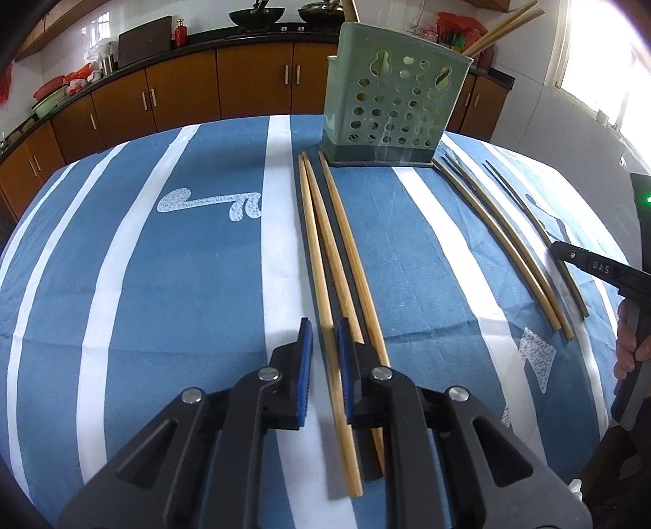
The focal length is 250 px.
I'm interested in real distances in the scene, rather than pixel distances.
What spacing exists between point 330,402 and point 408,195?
180 millimetres

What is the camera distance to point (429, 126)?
0.686 feet

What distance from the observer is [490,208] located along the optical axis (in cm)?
21.8

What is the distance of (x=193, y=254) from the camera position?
14.9 centimetres

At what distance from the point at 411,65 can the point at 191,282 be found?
23.5 cm

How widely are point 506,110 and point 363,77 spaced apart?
1909mm

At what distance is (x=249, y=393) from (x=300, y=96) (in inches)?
53.11

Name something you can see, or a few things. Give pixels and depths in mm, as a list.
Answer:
- utensil holder (397, 101): 181 mm
- cloth-covered table (162, 284): 133 mm

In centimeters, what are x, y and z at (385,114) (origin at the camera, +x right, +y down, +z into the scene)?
(5.4, -13.6, 19.1)

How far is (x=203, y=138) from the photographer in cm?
25.5

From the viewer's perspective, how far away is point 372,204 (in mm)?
194

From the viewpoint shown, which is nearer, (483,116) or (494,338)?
(494,338)

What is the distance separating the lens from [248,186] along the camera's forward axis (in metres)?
0.20

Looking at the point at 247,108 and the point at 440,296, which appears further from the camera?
the point at 247,108

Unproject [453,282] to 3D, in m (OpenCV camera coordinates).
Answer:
(0.087, 0.011, 0.154)

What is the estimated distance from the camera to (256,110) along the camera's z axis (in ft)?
3.50

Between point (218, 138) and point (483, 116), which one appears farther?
point (483, 116)

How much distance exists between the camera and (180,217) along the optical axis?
0.557ft
